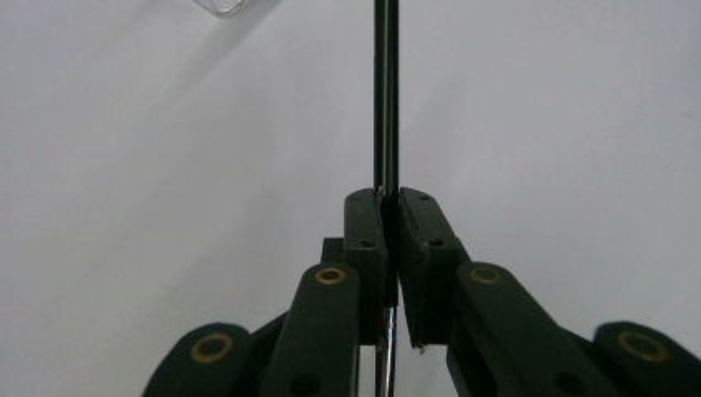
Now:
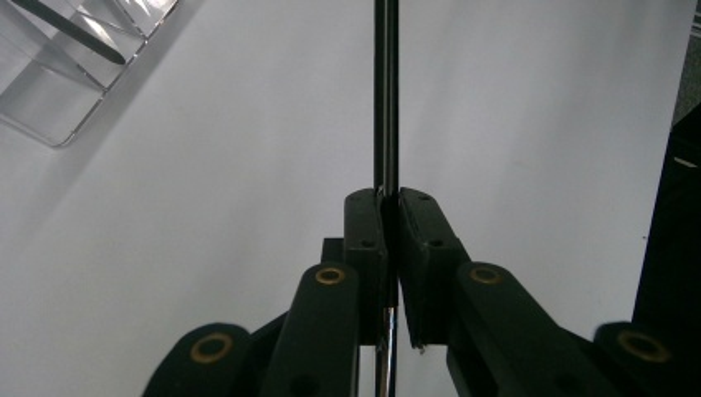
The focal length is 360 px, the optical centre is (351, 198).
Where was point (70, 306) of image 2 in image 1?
[212, 158]
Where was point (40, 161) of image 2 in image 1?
[202, 26]
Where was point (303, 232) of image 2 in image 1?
[447, 137]
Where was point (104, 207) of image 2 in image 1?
[255, 77]
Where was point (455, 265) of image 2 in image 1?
on the gripper
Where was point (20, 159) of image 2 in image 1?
[184, 22]
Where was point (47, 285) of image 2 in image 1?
[193, 135]
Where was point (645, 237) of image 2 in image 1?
out of view
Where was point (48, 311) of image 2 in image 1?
[192, 158]
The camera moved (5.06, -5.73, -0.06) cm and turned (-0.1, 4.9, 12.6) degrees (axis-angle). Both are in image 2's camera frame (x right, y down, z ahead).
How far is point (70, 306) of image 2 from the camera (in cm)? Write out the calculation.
In image 1: (212, 158)
Lens distortion: small
Corrected for the turn = (212, 158) rotated by (0.1, -4.9, -12.6) degrees = (170, 192)
Shift in y = 192 - 306 = -114 px
Pixels from centre = 192 - 198 = -6 px
Depth = (focal length * move down - pixels from centre * move ahead) / shift = (360 * (-5.73) - (-6) * (-0.06)) / (-114) = (-2062.8 - 0.36) / (-114) = -2063.16 / (-114) = 18.1 cm
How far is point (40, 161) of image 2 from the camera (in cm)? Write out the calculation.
In image 1: (202, 26)
Lens distortion: small
Corrected for the turn = (202, 26) rotated by (0.1, -4.9, -12.6) degrees = (128, 59)
Shift in y = 59 - 161 = -102 px
Pixels from centre = 59 - 198 = -139 px
Depth = (focal length * move down - pixels from centre * move ahead) / shift = (360 * (-5.73) - (-139) * (-0.06)) / (-102) = (-2062.8 - 8.34) / (-102) = -2071.14 / (-102) = 20.3 cm
